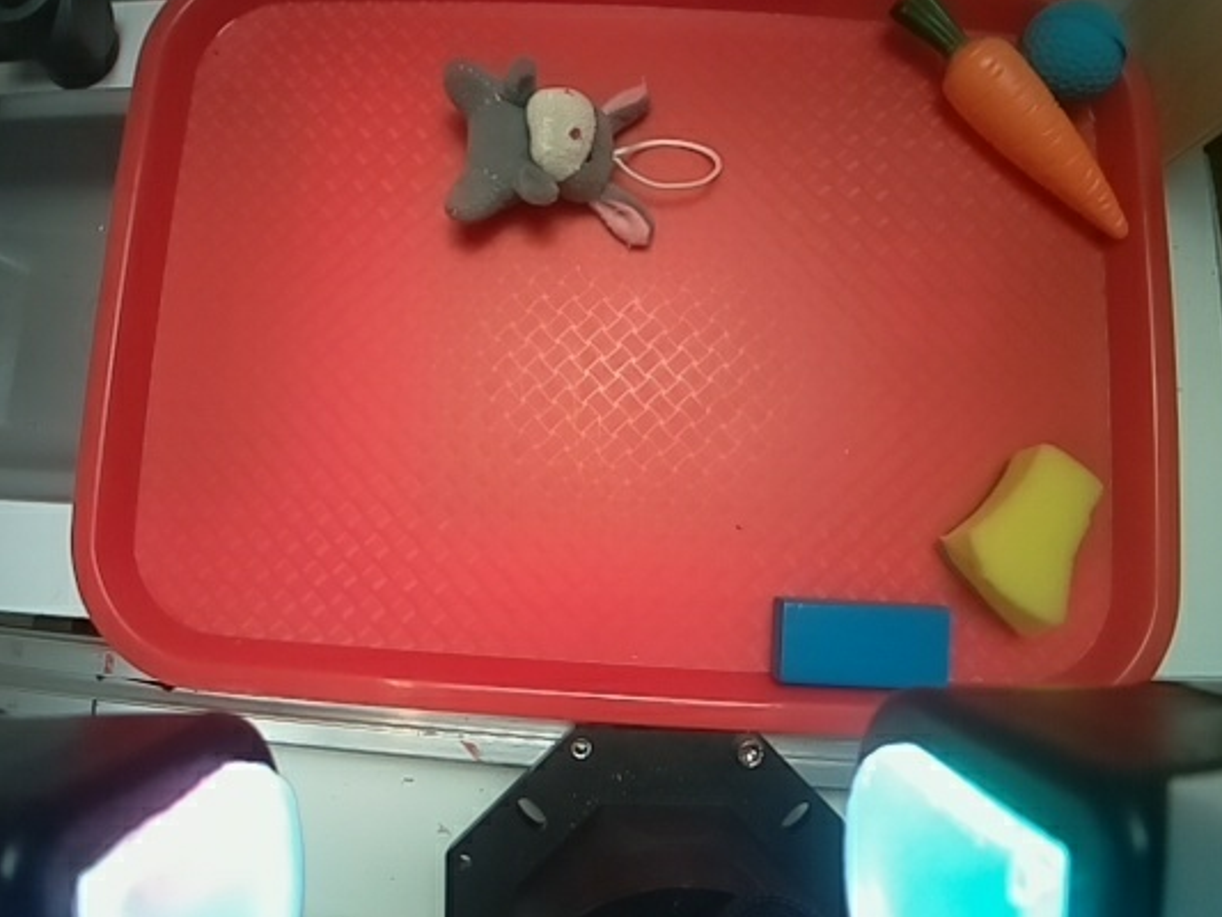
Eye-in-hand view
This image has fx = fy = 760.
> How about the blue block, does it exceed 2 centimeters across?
yes
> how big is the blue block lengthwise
approx. 6.8 centimeters
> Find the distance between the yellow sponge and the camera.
approx. 27.4 centimeters
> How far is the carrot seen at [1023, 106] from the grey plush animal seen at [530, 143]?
approx. 20.0 centimeters
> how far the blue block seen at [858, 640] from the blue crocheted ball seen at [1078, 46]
approx. 25.5 centimeters
